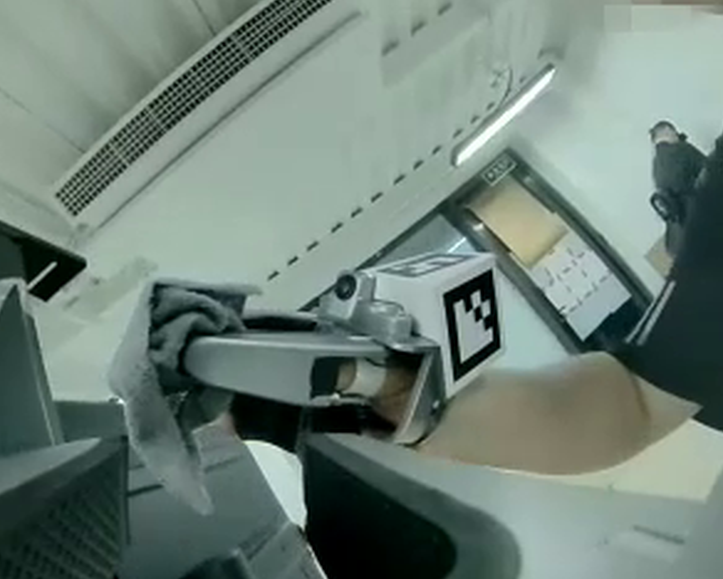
Say how much deeper the spot at x=243, y=181 sits than the spot at x=154, y=392. (in meters) Return JSON.
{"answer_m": 1.47}
Which has more distance from the camera: the spot at x=392, y=174 or the spot at x=184, y=21? Return JSON.
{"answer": "spot at x=392, y=174"}
How far into the scene is the spot at x=73, y=134, counting from the camera in meters? Return JSON.
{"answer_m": 1.09}
